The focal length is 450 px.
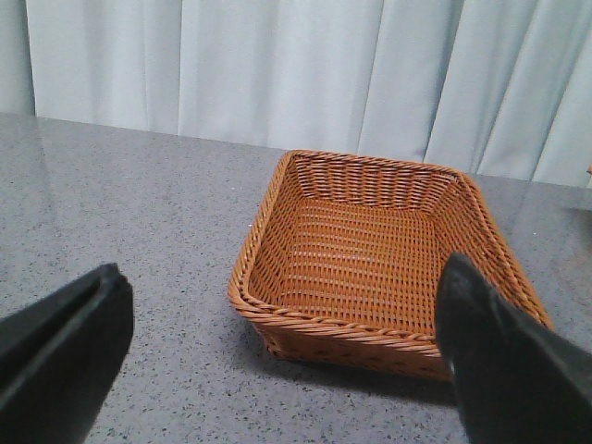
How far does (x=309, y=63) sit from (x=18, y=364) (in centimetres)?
71.2

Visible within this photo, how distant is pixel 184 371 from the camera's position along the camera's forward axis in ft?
1.14

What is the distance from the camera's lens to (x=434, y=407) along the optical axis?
0.34 m

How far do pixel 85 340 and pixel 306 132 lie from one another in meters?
0.73

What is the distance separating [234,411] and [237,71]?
0.56m

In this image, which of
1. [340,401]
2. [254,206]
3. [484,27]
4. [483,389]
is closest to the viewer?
[483,389]

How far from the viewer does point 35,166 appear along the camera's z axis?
631mm

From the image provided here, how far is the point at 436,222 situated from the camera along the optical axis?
57.0cm

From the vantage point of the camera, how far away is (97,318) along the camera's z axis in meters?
0.08

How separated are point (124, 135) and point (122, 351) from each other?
0.74 meters

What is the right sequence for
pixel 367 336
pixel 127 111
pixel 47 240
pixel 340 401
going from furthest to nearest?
pixel 127 111 > pixel 47 240 > pixel 340 401 > pixel 367 336

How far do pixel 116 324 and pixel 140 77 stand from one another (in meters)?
0.74

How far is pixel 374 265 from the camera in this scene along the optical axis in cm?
48.0

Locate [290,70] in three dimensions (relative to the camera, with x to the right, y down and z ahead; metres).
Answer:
(-0.010, -0.213, 0.740)

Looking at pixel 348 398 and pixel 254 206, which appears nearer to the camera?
pixel 348 398

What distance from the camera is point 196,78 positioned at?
2.468 ft

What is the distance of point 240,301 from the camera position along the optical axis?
0.32 metres

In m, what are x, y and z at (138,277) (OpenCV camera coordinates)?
(-0.153, 0.074, 0.440)

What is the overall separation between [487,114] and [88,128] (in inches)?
26.34

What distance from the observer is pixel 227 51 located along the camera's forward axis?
729mm

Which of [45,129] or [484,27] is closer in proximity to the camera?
[484,27]

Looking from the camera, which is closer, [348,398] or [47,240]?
[348,398]

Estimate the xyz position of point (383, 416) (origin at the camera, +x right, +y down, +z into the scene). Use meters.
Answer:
(0.062, 0.155, 0.329)
